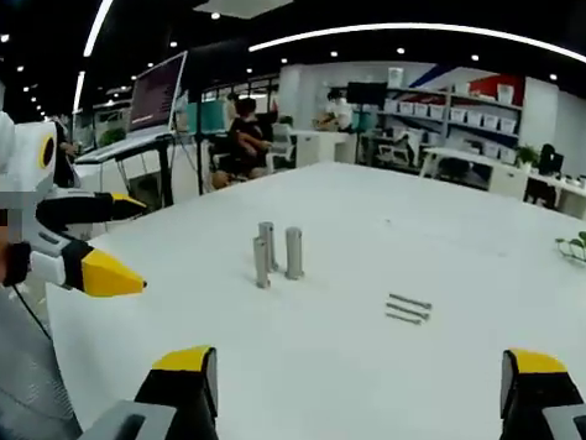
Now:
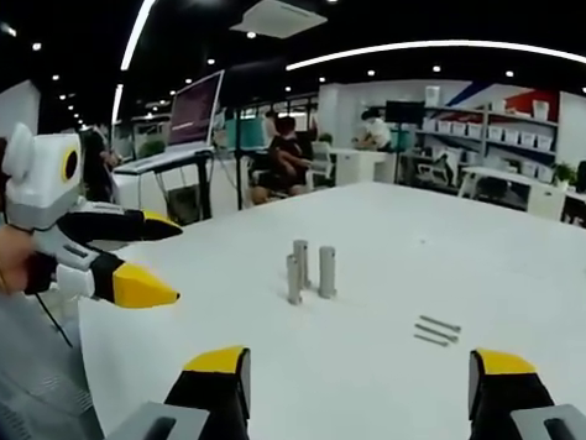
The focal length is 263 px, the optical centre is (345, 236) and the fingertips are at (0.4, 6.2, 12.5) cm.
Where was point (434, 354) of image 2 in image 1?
[406, 332]
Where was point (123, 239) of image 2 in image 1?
[94, 220]
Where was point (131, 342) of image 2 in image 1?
[102, 335]
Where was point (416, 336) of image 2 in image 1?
[387, 314]
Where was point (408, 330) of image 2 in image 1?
[379, 309]
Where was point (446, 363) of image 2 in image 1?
[420, 342]
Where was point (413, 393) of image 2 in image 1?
[388, 373]
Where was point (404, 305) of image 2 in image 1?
[373, 284]
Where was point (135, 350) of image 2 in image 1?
[106, 343]
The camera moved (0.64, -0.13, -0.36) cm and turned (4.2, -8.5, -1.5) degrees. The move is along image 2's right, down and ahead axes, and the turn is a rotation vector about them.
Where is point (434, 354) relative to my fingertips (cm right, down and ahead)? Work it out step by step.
Same point in image 1: (406, 332)
Lens distortion: too large to triangulate
Estimated depth ~ 23.7 cm
Right of the camera ~ 9.0 cm
Down from the camera ~ 11.9 cm
From the fingertips = (right, down, depth) - fingertips = (9.0, 11.9, 23.7) - (0.4, 6.2, 12.5) = (8.6, 5.7, 11.2) cm
Would closing now pinch that exact spot? no
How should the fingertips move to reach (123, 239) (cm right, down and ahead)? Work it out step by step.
Same point in image 1: (94, 220)
Lens distortion: too large to triangulate
Estimated depth ~ 18.3 cm
Right of the camera ~ -21.3 cm
Down from the camera ~ 0.2 cm
From the fingertips = (right, down, depth) - fingertips = (-21.3, 0.2, 18.3) - (0.4, 6.2, 12.5) = (-21.7, -6.0, 5.8) cm
Would closing now pinch that exact spot? no
